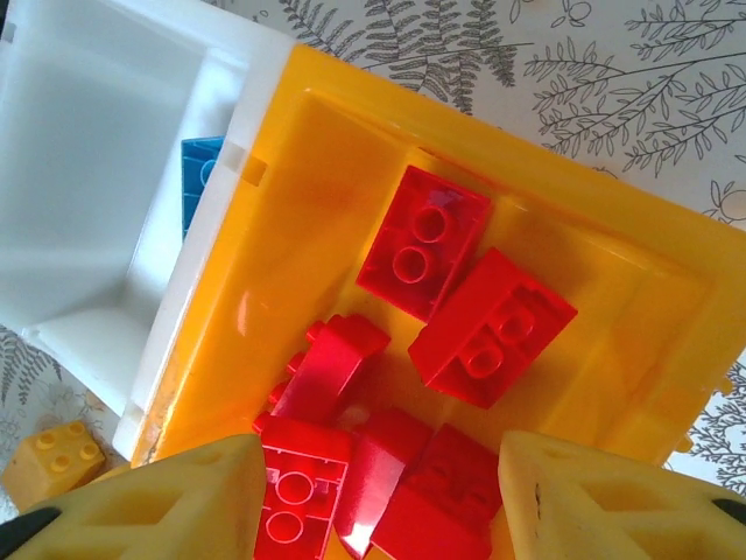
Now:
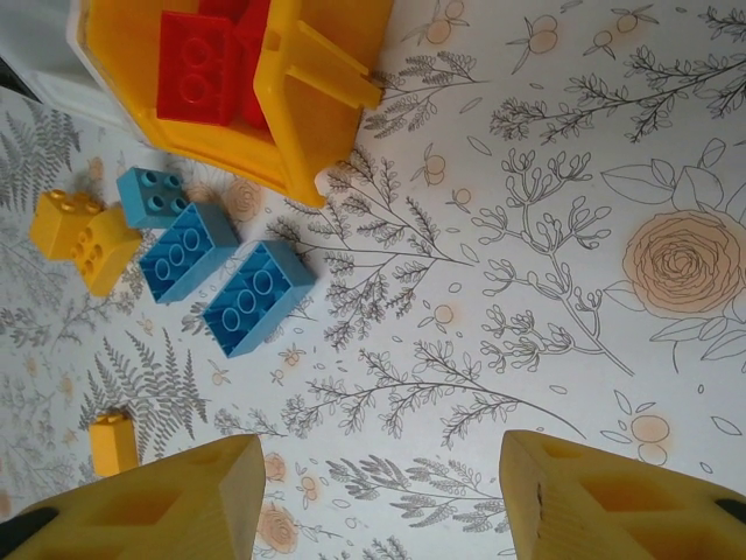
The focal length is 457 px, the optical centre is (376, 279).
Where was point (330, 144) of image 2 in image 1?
out of view
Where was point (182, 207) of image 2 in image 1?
hidden
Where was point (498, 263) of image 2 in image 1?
out of view
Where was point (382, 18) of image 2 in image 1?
hidden
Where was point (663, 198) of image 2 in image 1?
out of view
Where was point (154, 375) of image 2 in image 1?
out of view
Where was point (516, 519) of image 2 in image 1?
on the gripper
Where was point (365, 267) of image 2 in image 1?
out of view
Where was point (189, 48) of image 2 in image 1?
[286, 480]
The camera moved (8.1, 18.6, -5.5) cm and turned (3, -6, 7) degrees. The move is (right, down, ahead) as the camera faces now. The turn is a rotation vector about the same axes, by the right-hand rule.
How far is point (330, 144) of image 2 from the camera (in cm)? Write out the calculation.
Match in image 1: out of view, so can't triangulate
Depth ≈ 21.2 cm
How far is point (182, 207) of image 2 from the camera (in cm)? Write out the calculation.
Match in image 1: hidden, so can't triangulate
Depth ≈ 28.8 cm
